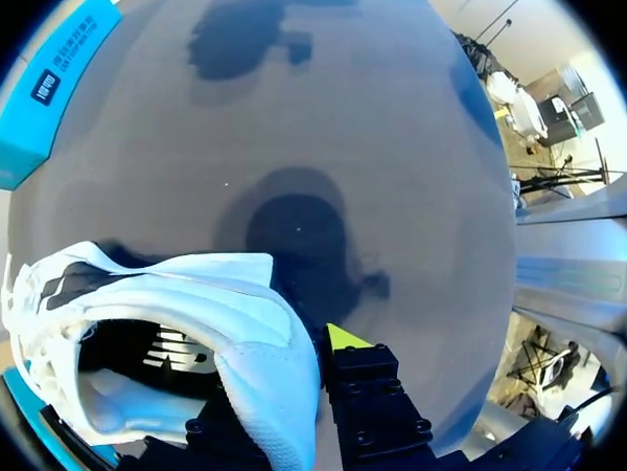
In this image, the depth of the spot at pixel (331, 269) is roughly 159 mm.
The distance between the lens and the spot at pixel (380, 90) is 168 mm.
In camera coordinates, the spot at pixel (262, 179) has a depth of 156 mm.
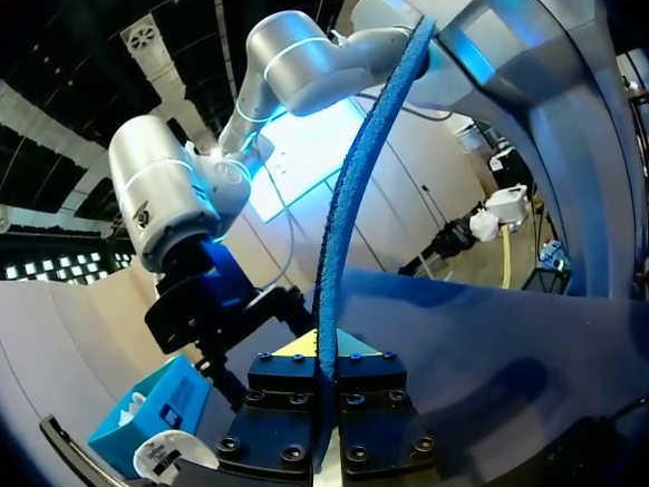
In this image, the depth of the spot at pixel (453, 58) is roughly 281 mm.
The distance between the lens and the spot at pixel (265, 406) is 63 mm.
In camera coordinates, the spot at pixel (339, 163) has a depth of 1579 mm.
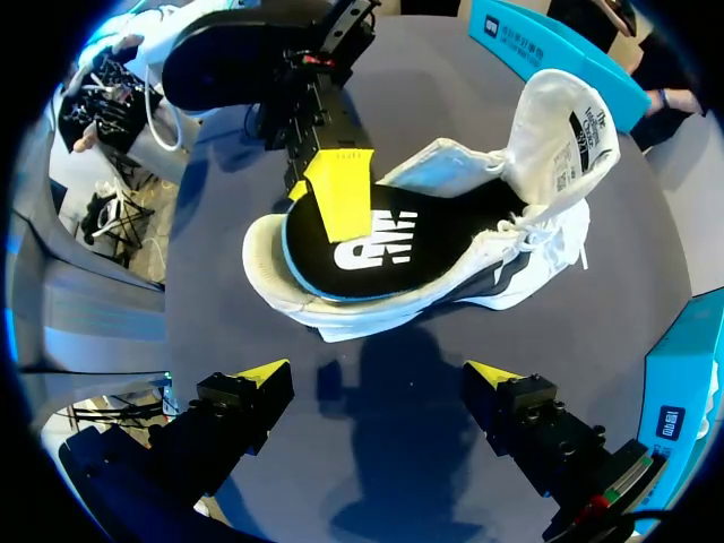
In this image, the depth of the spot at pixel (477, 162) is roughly 110 mm.
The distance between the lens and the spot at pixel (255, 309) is 216 mm.
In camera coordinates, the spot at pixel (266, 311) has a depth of 215 mm.
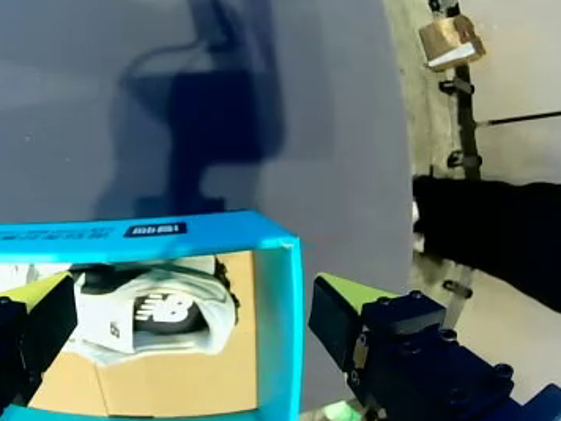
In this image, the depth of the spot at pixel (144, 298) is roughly 316 mm.
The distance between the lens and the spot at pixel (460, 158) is 1433 mm.
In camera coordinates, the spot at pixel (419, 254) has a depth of 1478 mm.
